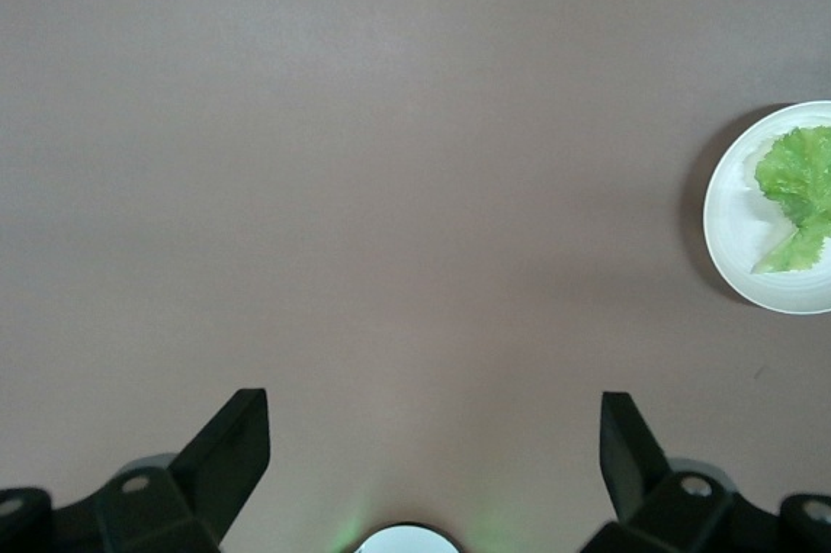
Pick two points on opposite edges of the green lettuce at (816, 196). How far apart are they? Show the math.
Actual size ≈ 14.6 cm
Edges: (815, 263), (819, 127)
Size in the image = √((819 − 815)² + (263 − 127)²) = 136 px
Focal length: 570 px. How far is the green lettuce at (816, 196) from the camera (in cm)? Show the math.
Distance = focal length × actual size ÷ size in the image = 570 × 14.6 ÷ 136 = 61.2 cm
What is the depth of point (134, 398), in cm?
68.4
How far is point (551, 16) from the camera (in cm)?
57.9
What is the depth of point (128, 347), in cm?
67.1
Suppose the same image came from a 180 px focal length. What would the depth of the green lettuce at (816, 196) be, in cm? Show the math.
Distance = focal length × actual size ÷ size in the image = 180 × 14.6 ÷ 136 = 19.3 cm
